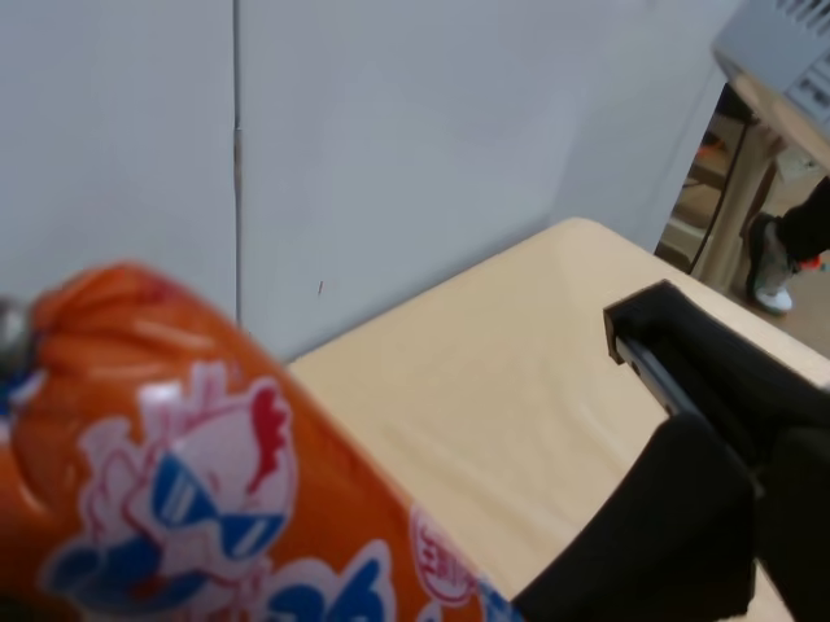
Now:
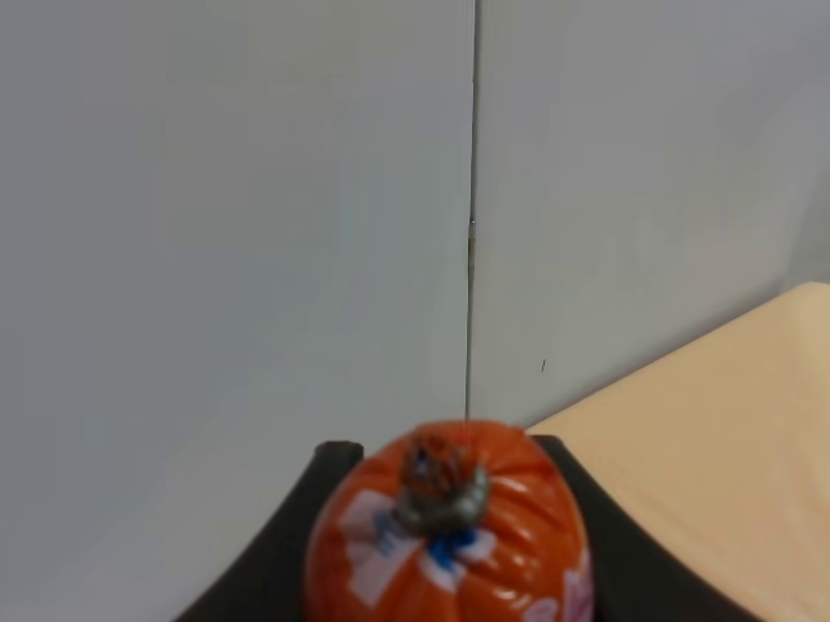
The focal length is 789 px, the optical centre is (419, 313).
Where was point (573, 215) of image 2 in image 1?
[349, 130]
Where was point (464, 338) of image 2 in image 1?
[234, 255]
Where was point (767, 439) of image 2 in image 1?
[529, 358]
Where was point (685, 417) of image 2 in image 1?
[457, 340]
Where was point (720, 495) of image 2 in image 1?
[485, 410]
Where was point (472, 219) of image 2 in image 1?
[237, 123]
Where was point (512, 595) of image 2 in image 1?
moved
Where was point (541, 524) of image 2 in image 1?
on the gripper
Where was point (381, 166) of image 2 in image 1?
[126, 50]
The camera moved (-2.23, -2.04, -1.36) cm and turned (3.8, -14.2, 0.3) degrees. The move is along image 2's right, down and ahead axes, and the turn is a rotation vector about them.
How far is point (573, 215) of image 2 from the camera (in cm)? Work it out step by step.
In image 1: (349, 130)
Lens distortion: small
With the camera's turn undone = (349, 130) rotated by (-3.8, 14.2, -0.3) degrees = (545, 183)
Shift in y = 183 - 215 = -32 px
Pixels from centre = 183 - 313 = -130 px
Depth = (focal length * move down - pixels from centre * move ahead) / shift = (789 * (-2.04) - (-130) * (-1.36)) / (-32) = (-1609.56 - 176.8) / (-32) = -1786.36 / (-32) = 55.8 cm
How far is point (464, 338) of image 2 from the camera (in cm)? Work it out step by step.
In image 1: (234, 255)
Lens distortion: small
With the camera's turn undone = (234, 255) rotated by (-3.8, 14.2, -0.3) degrees = (433, 309)
Shift in x = 433 - 464 = -31 px
Pixels from centre = 433 - 419 = 14 px
Depth = (focal length * move right - pixels from centre * move ahead) / shift = (789 * (-2.23) - 14 * (-1.36)) / (-31) = (-1759.47 - (-19.04)) / (-31) = -1740.43 / (-31) = 56.1 cm
